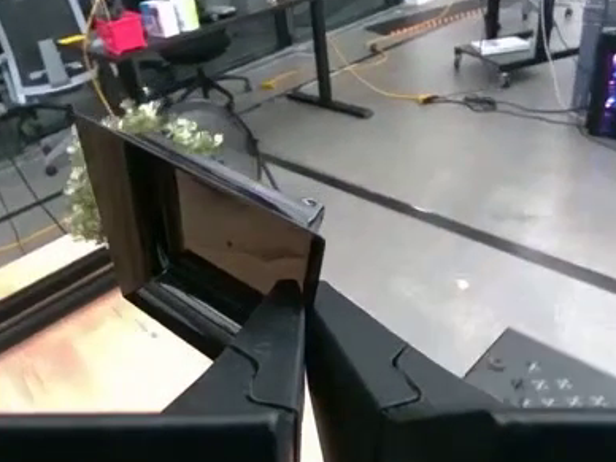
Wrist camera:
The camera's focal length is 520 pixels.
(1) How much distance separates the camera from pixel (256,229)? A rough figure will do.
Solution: Roughly 11 cm
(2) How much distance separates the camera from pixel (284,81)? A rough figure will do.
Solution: Roughly 389 cm
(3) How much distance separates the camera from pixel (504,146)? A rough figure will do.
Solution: Roughly 266 cm
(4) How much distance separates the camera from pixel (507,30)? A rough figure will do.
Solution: Roughly 372 cm
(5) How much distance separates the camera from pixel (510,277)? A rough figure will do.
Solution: Roughly 185 cm
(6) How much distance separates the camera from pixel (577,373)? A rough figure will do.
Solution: Roughly 28 cm
